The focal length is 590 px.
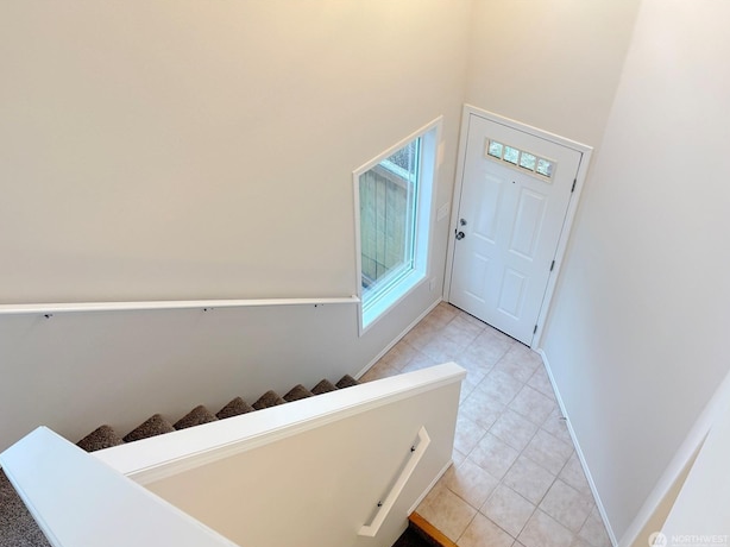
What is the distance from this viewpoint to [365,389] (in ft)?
10.1

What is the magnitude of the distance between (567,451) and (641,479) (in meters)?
1.24

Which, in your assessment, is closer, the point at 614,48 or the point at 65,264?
the point at 65,264

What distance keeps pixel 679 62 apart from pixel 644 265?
1253 millimetres

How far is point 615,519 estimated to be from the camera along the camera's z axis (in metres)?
4.33

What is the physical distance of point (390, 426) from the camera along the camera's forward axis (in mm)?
3406

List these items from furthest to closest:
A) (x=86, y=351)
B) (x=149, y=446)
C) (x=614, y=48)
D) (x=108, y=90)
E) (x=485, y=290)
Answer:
1. (x=485, y=290)
2. (x=614, y=48)
3. (x=86, y=351)
4. (x=108, y=90)
5. (x=149, y=446)

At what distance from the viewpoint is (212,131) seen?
3021 millimetres

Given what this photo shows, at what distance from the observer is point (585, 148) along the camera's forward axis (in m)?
4.59

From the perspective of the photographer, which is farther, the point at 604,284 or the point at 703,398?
the point at 604,284

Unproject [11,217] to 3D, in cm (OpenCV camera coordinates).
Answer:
(-144, -23, 241)

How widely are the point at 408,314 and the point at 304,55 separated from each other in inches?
128

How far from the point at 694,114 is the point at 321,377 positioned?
3363mm

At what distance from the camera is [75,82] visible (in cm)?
238

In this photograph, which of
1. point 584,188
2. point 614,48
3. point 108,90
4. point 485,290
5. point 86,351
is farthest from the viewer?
point 485,290

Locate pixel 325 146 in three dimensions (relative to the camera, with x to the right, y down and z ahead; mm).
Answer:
(-258, -818, 3843)

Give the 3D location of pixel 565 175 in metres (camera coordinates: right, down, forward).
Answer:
(1.63, -0.80, 4.86)

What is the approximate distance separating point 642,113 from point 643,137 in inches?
6.0

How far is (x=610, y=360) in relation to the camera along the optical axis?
4.38 meters

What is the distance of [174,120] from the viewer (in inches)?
111

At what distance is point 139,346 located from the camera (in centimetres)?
325

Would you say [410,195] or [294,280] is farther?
[410,195]

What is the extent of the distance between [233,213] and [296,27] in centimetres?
107
